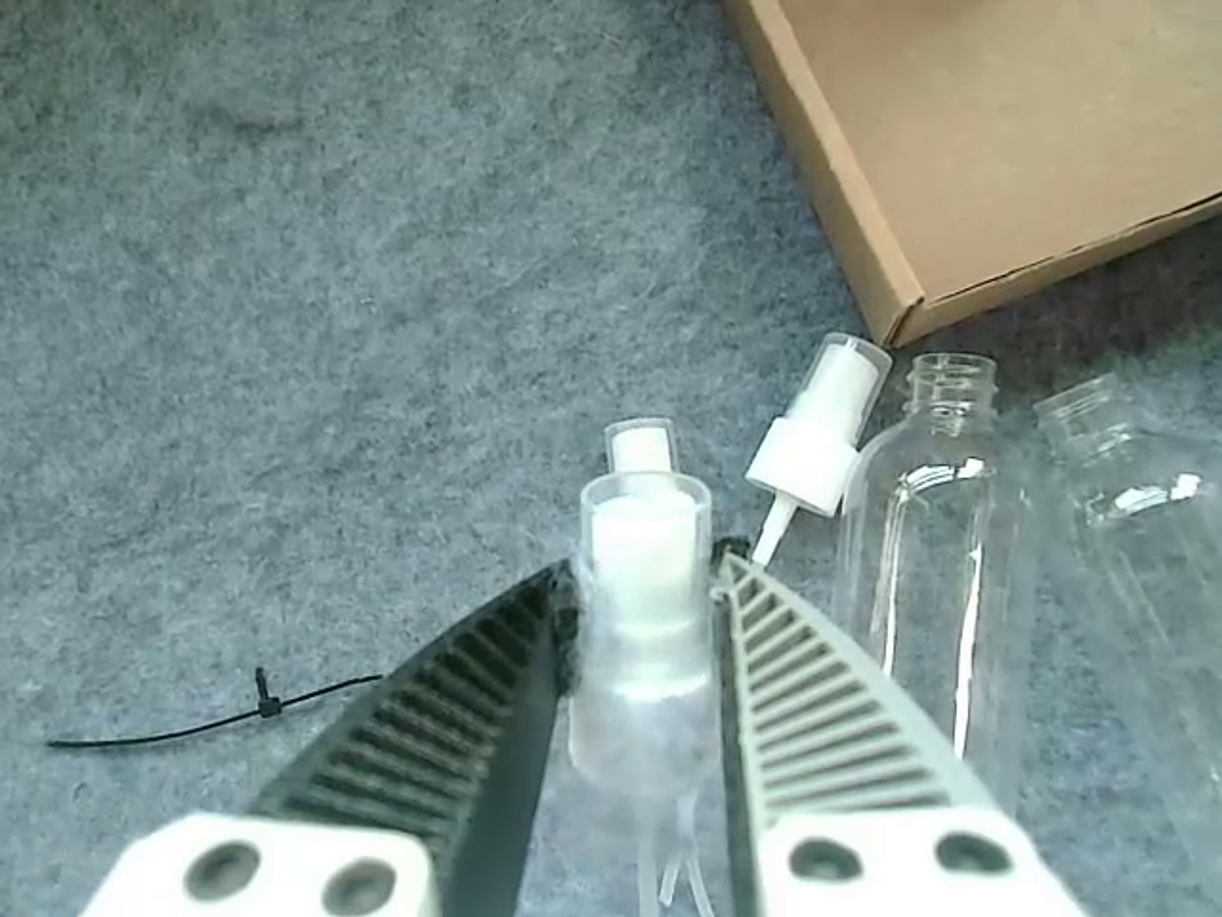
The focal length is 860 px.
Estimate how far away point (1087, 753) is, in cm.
20.2
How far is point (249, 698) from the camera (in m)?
0.244
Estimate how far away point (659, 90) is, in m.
0.232
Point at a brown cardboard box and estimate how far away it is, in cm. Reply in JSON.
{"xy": [990, 148], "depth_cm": 21.2}
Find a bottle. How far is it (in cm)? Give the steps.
Position in the image: (936, 581)
Endpoints: (837, 572), (1031, 585)
Span in pixels = sqrt((1031 - 837)**2 + (585 - 572)**2) = 194 px
True span ~ 4.5 cm
Distance from the camera = focal length * true span / span in pixels = 860 * 4.5 / 194 = 19.9 cm
